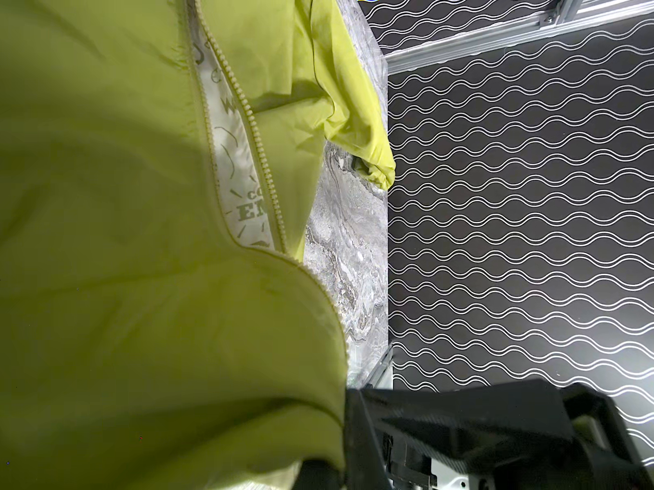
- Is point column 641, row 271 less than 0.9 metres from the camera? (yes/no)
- yes
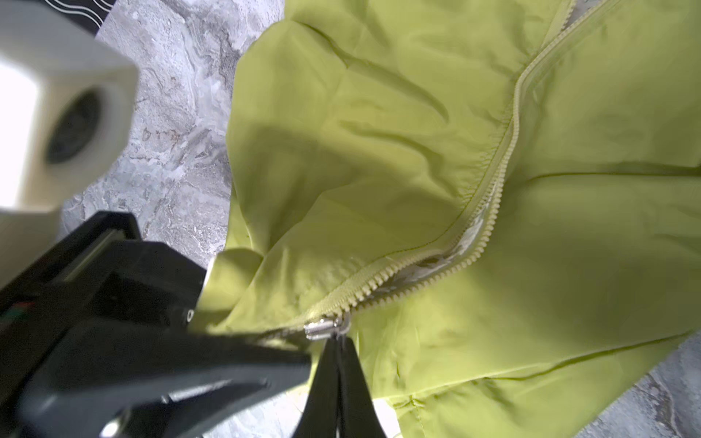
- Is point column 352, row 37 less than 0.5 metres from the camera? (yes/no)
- yes
